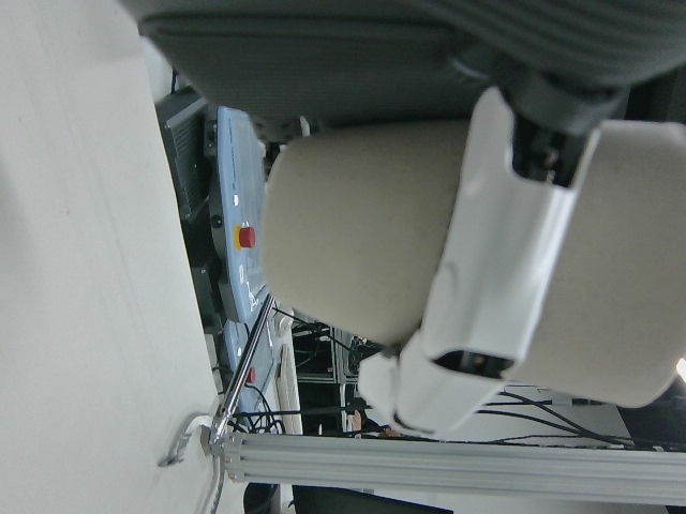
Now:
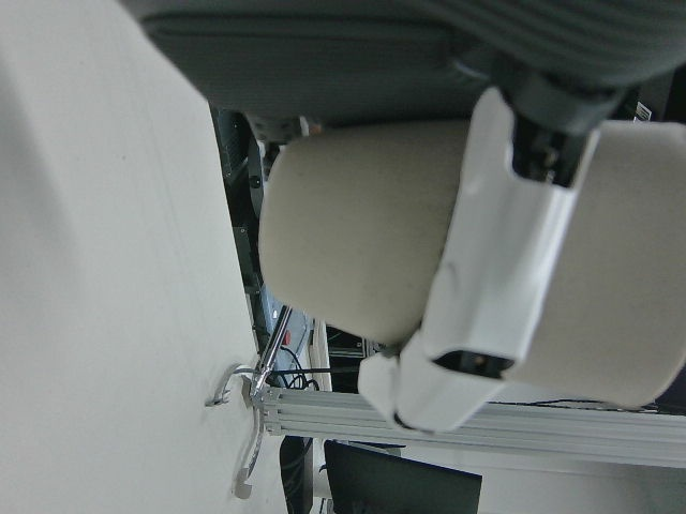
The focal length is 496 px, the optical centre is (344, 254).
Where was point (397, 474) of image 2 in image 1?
[368, 511]
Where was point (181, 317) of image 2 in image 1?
[132, 371]
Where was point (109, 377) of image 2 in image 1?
[47, 448]
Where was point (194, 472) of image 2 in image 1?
out of view
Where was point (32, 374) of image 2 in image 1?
out of view
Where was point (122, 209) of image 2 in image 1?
[64, 264]
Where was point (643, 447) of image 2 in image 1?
[612, 484]
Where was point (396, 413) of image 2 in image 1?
on the gripper
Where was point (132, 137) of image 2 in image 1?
[76, 187]
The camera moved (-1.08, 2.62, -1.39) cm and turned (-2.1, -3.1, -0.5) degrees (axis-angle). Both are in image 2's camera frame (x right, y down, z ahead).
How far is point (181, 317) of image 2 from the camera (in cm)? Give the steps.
Same point in image 1: (132, 371)
Lens distortion: small
With the camera's turn undone = (132, 371) rotated by (2.1, 3.1, 0.5) degrees = (164, 348)
Disparity in y = 348 - 317 = 31 px
Pixels from centre = 348 - 254 = 94 px
Depth = (focal length * move down - pixels from centre * move ahead) / disparity = (496 * 2.62 - 94 * (-1.39)) / 31 = (1299.52 - (-130.66)) / 31 = 1430.18 / 31 = 46.1 cm
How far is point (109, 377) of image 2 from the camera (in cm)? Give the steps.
Same point in image 1: (47, 448)
Lens distortion: small
With the camera's turn undone = (47, 448) rotated by (2.1, 3.1, 0.5) degrees = (84, 420)
Disparity in y = 420 - 377 = 43 px
Pixels from centre = 420 - 254 = 166 px
Depth = (focal length * move down - pixels from centre * move ahead) / disparity = (496 * 2.62 - 166 * (-1.39)) / 43 = (1299.52 - (-230.74)) / 43 = 1530.26 / 43 = 35.6 cm
